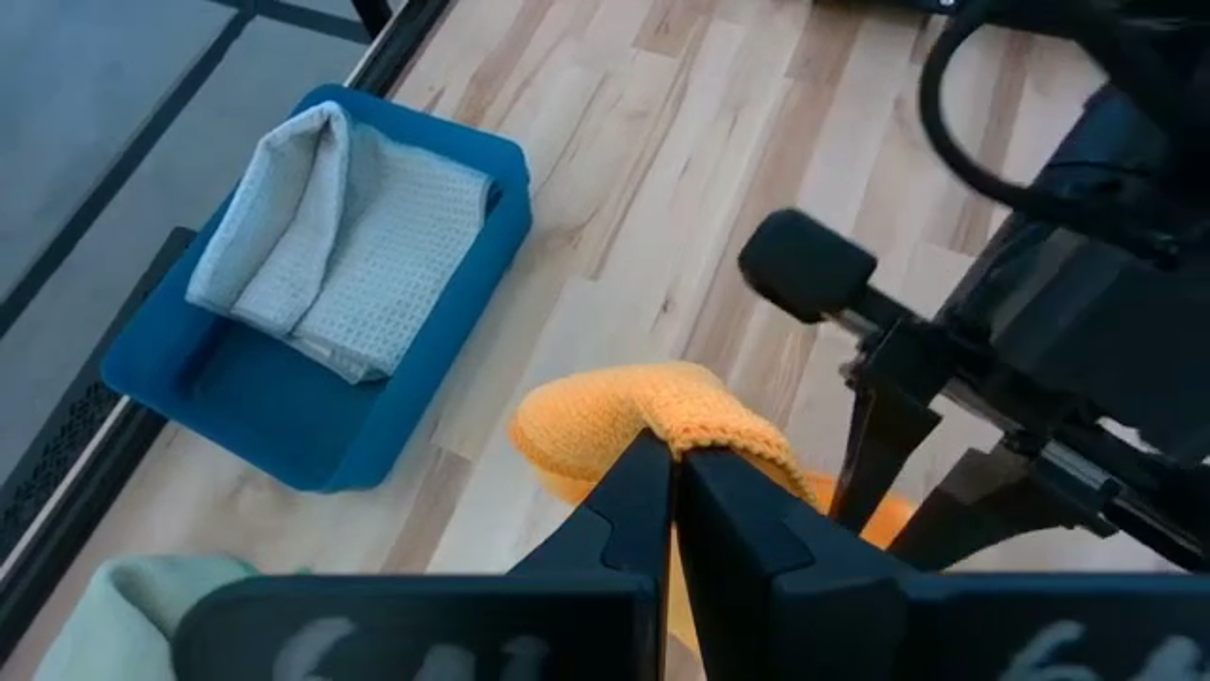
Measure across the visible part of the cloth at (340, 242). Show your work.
Real size ≈ 16.8 cm
Edges: (291, 343), (392, 139)
Apparent size = sqrt((392 - 291)^2 + (343 - 139)^2) = 228 px
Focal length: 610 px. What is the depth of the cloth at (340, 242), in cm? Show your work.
Depth = focal length * real size / apparent size = 610 * 16.8 / 228 = 44.9 cm
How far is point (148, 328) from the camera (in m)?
0.40
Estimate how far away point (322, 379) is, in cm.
43.1
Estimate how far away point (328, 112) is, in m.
0.42
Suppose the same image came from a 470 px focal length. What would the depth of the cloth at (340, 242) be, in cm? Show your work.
Depth = focal length * real size / apparent size = 470 * 16.8 / 228 = 34.6 cm
